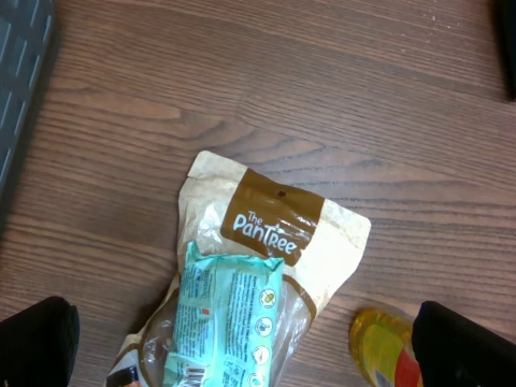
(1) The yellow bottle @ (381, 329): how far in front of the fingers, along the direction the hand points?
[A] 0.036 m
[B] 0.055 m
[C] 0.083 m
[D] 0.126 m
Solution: D
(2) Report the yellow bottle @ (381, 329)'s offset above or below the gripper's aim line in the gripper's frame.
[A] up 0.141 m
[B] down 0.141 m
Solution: B
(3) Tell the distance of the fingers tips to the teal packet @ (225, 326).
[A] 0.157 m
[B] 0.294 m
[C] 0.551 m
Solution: A
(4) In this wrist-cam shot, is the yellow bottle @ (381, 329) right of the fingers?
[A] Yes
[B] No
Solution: A
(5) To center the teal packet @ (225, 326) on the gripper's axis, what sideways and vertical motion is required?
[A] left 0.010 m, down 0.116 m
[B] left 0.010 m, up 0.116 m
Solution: A
